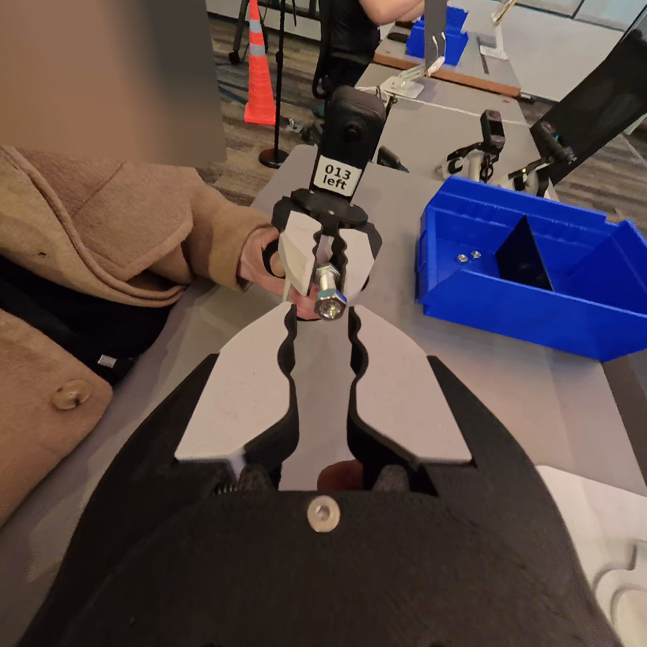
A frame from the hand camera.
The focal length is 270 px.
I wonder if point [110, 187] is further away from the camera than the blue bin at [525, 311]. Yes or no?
No

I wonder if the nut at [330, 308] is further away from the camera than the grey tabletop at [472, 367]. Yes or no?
No

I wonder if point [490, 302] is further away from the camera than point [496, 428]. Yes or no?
Yes

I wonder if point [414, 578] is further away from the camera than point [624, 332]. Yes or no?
No

